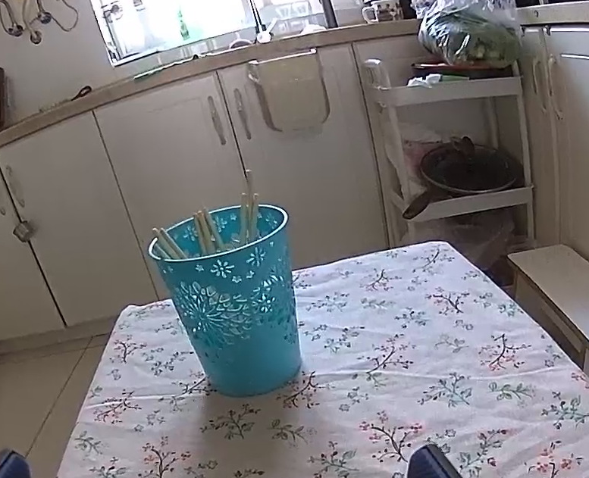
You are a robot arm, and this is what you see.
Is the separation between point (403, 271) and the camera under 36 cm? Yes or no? no
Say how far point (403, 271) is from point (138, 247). 982 mm
